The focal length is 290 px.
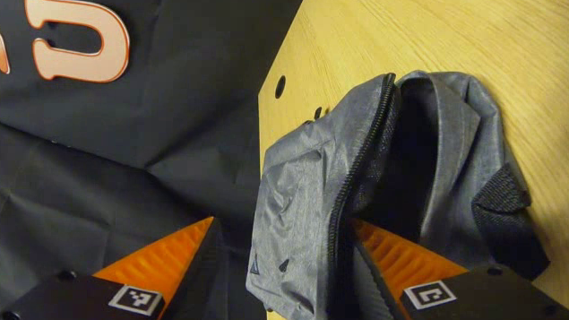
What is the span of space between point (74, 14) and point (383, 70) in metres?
0.73

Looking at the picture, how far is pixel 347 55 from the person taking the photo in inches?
15.43

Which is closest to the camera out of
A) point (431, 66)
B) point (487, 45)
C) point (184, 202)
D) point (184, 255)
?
point (184, 255)

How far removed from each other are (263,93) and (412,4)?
0.58m

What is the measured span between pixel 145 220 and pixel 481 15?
1049mm

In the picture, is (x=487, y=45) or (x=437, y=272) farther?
(x=487, y=45)

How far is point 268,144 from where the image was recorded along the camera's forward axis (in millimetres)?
676

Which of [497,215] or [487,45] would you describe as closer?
[497,215]

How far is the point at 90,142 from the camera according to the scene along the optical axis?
2.953 feet

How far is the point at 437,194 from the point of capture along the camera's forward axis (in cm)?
15.6

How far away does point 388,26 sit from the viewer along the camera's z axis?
0.30 metres

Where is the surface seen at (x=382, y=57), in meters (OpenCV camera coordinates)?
(0.122, -0.136, 0.314)

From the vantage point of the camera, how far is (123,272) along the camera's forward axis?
0.09 meters

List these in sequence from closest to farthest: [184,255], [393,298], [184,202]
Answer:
[393,298], [184,255], [184,202]

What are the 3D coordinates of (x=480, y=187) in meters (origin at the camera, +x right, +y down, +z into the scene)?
(0.123, 0.027, 0.151)

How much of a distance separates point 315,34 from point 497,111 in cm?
44.3

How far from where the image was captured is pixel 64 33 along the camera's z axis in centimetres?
53.5

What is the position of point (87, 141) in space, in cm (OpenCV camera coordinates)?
(-73.0, -4.0, 88.9)

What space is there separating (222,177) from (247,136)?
22.7 cm

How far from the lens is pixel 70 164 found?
2.888 ft

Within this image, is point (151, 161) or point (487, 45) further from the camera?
point (151, 161)

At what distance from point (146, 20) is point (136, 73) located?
0.19 meters

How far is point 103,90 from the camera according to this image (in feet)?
2.37
